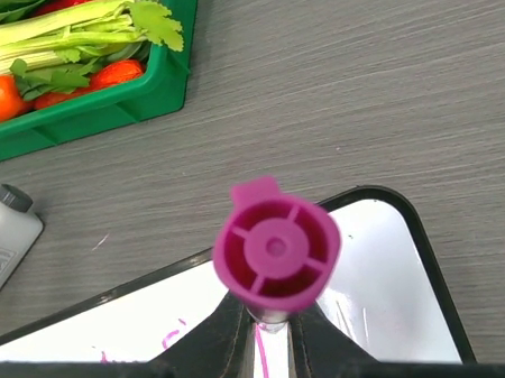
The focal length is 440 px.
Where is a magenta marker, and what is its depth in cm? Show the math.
Pixel: (276, 248)
Opposite edges: (241, 298), (301, 200)
Apparent span = √((301 - 241)² + (298 - 200)²) = 115 px
Real span ≈ 1.7 cm
Distance from the camera = focal length · real span / apparent span = 440 · 1.7 / 115 = 6.5 cm
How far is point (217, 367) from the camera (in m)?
0.077
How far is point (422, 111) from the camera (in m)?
0.335
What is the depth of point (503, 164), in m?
0.298
